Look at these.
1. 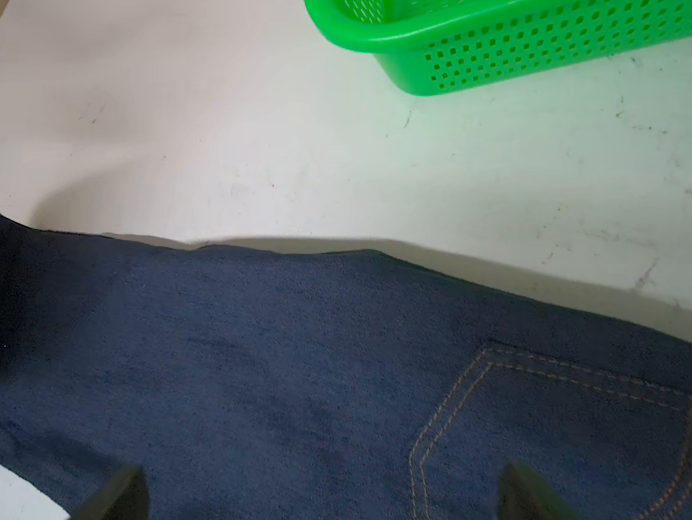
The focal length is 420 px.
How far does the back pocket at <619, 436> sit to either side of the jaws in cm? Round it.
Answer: Right by 14 cm.
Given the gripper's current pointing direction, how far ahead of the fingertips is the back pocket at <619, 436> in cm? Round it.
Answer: 7 cm.
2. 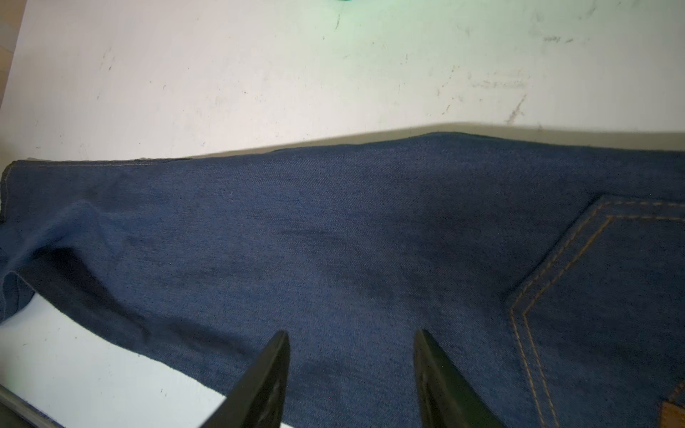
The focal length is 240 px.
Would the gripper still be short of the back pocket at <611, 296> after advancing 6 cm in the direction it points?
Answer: No.
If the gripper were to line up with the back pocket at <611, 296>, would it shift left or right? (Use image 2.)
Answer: Right.
